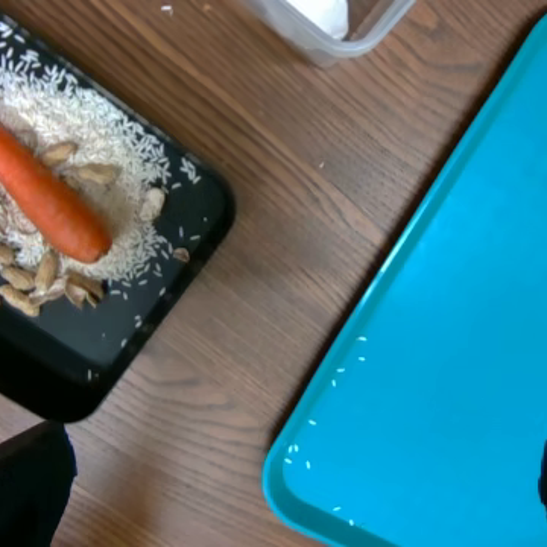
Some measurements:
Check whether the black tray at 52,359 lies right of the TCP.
No.
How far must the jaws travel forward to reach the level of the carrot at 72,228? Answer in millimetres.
191 mm.
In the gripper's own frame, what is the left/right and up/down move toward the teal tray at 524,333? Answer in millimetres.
155 mm right, 121 mm down.
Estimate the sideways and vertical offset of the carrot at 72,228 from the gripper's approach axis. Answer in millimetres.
134 mm left, 27 mm down.
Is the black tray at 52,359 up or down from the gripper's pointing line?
Down.
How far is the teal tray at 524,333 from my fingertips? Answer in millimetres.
301 mm.
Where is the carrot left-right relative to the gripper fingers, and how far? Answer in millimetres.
134 mm left.
